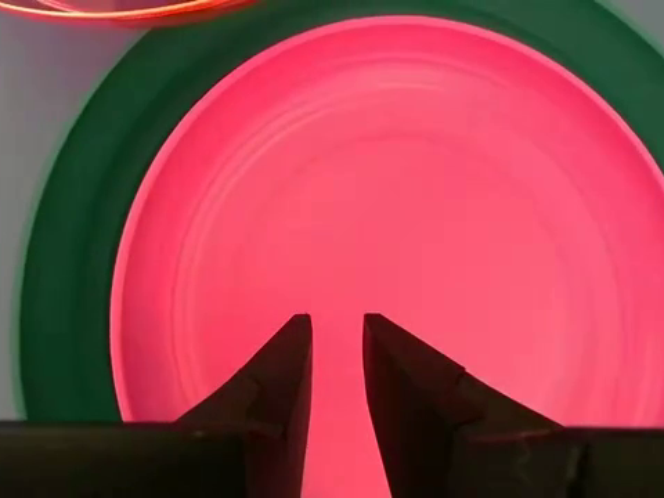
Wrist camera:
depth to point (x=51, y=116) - 147 mm.
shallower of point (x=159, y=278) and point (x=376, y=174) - Point (x=159, y=278).
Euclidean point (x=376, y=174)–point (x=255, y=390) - 102 mm.
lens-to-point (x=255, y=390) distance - 66 mm.
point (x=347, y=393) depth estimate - 143 mm.
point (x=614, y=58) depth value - 168 mm.
